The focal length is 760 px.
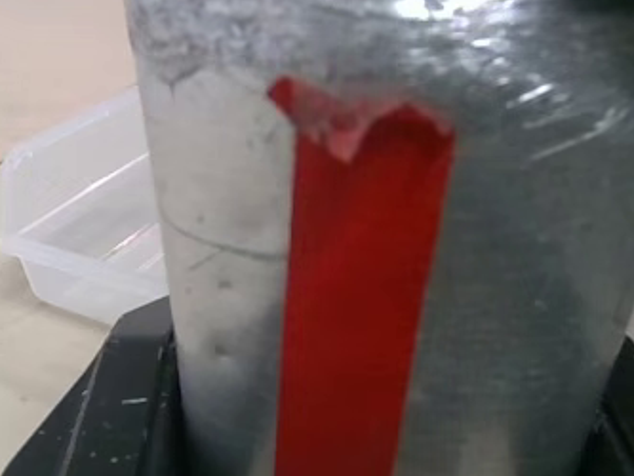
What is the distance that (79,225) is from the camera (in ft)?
0.824

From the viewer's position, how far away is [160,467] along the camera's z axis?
0.066 metres

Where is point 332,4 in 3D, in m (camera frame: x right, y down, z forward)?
(0.001, -0.017, 0.055)

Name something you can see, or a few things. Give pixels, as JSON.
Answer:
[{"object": "silver-grey jar", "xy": [505, 191]}, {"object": "clear plastic box", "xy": [82, 216]}]

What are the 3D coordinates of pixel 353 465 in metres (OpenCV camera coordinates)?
(0.003, 0.019, 0.062)

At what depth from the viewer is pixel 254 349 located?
0.060 meters

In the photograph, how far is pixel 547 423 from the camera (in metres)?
0.063

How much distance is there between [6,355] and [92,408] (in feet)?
0.519

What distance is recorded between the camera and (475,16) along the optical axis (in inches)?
2.16

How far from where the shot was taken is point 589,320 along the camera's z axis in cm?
6.0

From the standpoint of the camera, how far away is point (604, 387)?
68mm

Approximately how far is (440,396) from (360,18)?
0.096 feet

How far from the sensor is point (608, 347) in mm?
64

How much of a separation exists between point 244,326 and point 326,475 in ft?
0.049

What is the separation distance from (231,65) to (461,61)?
0.017 meters
